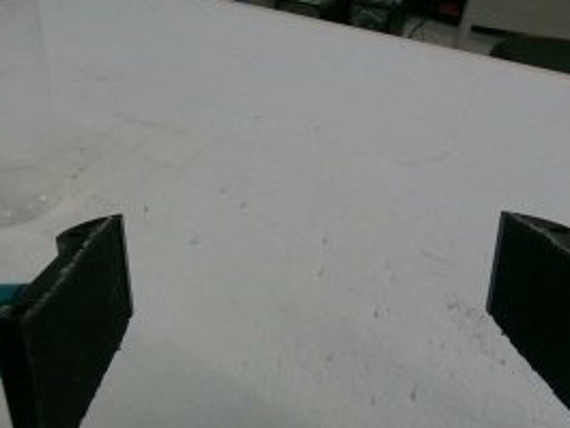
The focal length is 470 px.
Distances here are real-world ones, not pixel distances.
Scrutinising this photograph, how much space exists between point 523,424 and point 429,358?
0.108 feet

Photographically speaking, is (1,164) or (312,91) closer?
(1,164)

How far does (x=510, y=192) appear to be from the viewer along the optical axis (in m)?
0.25

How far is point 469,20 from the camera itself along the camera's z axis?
65.39 inches

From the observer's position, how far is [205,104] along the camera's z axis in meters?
0.29

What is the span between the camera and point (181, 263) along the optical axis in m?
0.19

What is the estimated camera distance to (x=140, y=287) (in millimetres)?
176

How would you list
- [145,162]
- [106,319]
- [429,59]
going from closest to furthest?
[106,319], [145,162], [429,59]

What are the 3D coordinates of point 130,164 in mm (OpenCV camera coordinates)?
(-80, -26, 237)

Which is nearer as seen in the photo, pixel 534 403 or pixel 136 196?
pixel 534 403

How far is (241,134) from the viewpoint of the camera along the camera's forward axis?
0.884 ft

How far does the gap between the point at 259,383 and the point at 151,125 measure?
0.17m

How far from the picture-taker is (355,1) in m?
1.63

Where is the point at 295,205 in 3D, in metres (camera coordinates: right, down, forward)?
(0.005, -0.004, 0.222)

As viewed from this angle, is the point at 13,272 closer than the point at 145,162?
Yes

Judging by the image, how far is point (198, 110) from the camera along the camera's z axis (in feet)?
0.95

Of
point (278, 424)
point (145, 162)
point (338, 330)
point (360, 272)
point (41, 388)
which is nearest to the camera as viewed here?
point (41, 388)

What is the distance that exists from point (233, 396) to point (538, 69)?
1.208 ft

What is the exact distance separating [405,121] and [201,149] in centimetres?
13.1

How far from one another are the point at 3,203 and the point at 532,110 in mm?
322

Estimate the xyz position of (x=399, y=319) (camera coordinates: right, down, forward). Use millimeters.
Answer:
(42, 39, 175)

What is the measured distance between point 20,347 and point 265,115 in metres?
0.24

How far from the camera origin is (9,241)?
0.19 meters
